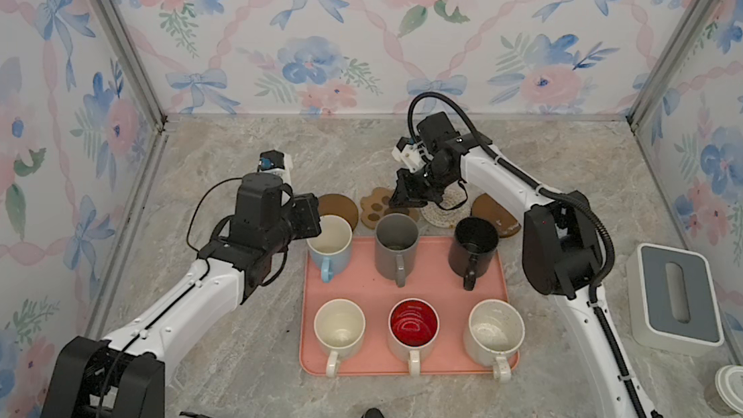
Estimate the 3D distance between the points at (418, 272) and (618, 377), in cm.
39.5
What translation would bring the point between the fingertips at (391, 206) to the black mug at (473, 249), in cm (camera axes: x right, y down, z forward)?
15.4, 7.5, -9.0
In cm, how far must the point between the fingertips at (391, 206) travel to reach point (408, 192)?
10.9
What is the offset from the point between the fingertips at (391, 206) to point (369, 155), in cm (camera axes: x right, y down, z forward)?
-4.7, -11.0, 9.7
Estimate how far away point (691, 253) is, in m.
0.925
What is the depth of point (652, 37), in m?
1.092
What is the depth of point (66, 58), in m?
0.911
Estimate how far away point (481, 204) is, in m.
1.062
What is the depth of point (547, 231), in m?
0.667
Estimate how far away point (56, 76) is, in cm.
87.9
